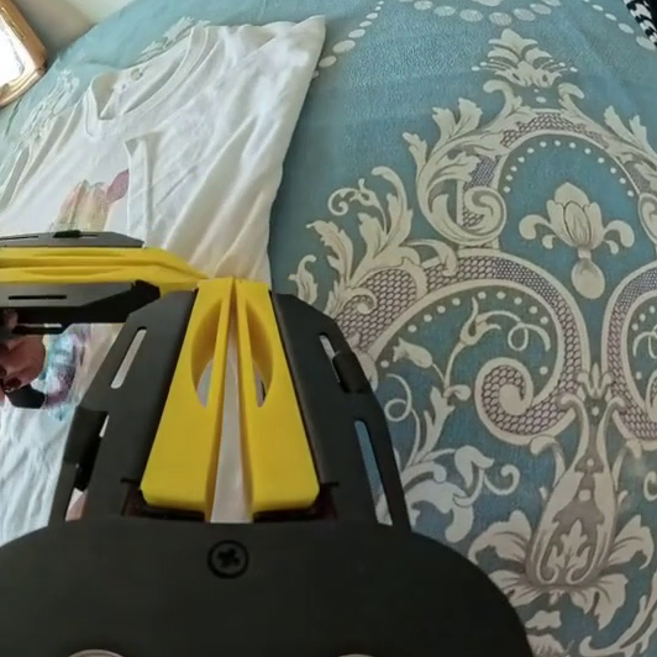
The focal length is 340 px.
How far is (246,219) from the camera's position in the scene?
0.721 ft

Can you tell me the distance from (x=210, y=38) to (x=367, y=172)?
337 millimetres

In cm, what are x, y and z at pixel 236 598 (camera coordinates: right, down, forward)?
(-1.1, 4.1, 4.2)

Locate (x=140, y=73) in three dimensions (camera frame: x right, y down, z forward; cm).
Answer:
(-25.0, -37.0, 35.7)

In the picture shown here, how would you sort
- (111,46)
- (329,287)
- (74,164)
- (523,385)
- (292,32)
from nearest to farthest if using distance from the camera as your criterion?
(523,385)
(329,287)
(292,32)
(74,164)
(111,46)

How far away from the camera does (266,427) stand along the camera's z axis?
73 millimetres

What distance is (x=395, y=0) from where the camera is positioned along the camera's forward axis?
0.27m

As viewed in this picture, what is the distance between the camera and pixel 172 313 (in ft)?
0.30

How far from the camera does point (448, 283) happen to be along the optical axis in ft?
0.63

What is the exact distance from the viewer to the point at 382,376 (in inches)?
7.47

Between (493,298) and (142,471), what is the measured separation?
183 mm

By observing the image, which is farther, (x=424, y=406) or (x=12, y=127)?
(x=12, y=127)

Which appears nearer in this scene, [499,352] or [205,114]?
[499,352]

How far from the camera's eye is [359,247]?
21.4cm

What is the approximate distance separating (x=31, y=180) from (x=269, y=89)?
44.6cm

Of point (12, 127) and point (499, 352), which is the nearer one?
point (499, 352)

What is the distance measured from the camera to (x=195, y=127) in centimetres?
27.9

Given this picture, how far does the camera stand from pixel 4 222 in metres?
0.38

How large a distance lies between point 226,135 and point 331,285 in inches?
6.86

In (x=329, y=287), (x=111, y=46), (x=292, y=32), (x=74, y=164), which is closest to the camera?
(x=329, y=287)

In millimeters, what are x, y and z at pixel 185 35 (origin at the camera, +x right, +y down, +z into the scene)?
(-180, -429, 358)
